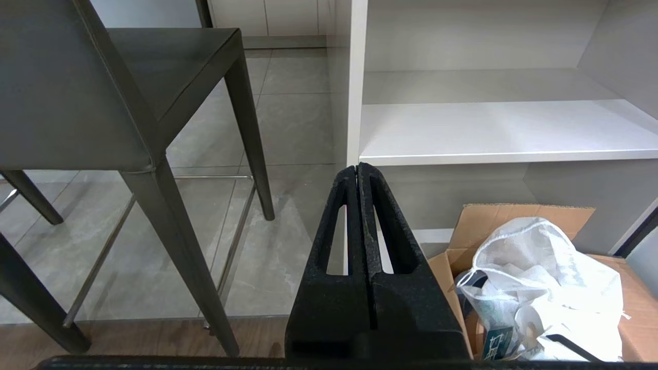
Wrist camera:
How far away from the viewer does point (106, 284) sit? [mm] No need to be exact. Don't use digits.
eight hundred eighty-three millimetres

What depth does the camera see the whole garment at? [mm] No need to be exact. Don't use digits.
whole garment not visible

